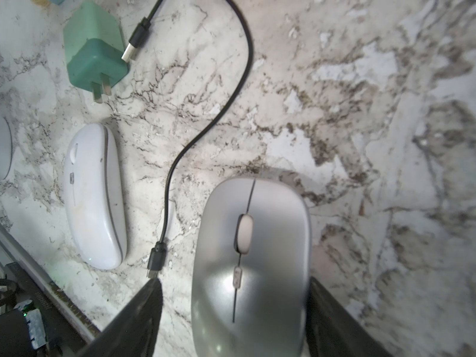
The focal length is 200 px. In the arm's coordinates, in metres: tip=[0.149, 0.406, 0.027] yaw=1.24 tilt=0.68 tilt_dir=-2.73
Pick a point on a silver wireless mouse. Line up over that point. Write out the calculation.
Silver wireless mouse: pixel (250, 247)
Where the gripper would land: (227, 291)
Offset right in the image: about 0.012 m
Offset up in the image: about 0.022 m
Image right, in the arm's axes = (cos(yaw), sin(yaw)) = (cos(1.24), sin(1.24)) = (0.325, 0.946)
Image up, in the arm's axes = (-sin(yaw), cos(yaw)) = (-0.946, 0.325)
Move = offset right * image right + offset up * image up = 0.012 * (0.325, 0.946) + 0.022 * (-0.946, 0.325) = (-0.017, 0.019) m
Target = tip + move = (0.149, 0.406) + (-0.017, 0.019) = (0.132, 0.425) m
Length of the move = sqrt((-0.017)^2 + 0.019^2) = 0.025 m
Lined up before the move (within 0.02 m)? 0.025 >= 0.02, so no
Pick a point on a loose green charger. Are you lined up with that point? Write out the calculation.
Loose green charger: pixel (94, 59)
Where the gripper would land: (227, 291)
Offset right in the image: about -0.104 m
Offset up in the image: about 0.128 m
Image right, in the arm's axes = (cos(yaw), sin(yaw)) = (cos(1.24), sin(1.24)) = (0.325, 0.946)
Image up, in the arm's axes = (-sin(yaw), cos(yaw)) = (-0.946, 0.325)
Move = offset right * image right + offset up * image up = -0.104 * (0.325, 0.946) + 0.128 * (-0.946, 0.325) = (-0.155, -0.057) m
Target = tip + move = (0.149, 0.406) + (-0.155, -0.057) = (-0.006, 0.349) m
Length of the move = sqrt((-0.155)^2 + (-0.057)^2) = 0.165 m
Lined up (within 0.02 m)? 0.165 >= 0.02, so no
